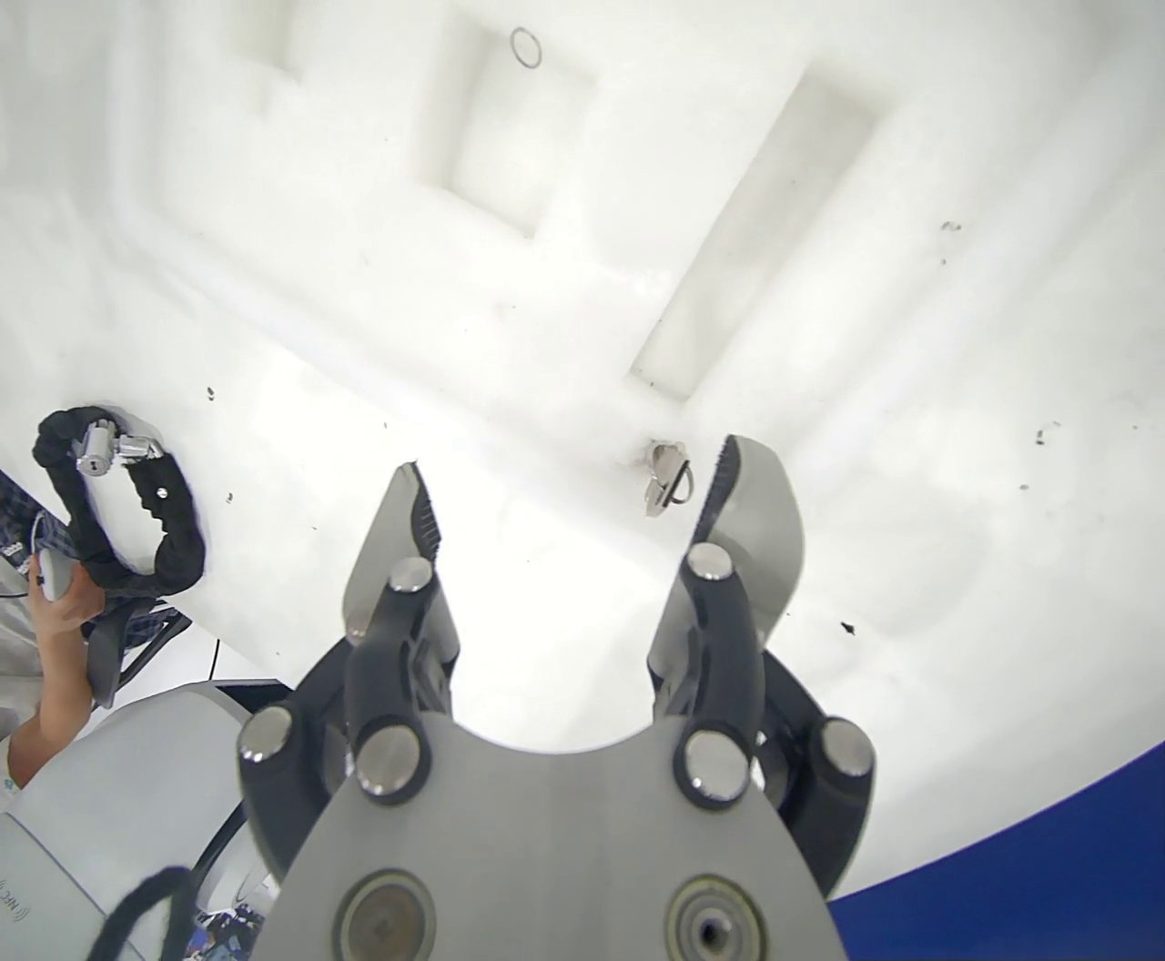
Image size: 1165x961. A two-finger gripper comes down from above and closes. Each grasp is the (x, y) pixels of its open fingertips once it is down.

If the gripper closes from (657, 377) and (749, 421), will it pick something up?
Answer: No

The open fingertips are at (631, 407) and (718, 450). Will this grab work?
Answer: No

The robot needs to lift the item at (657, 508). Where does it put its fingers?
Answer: [[624, 441], [708, 483]]

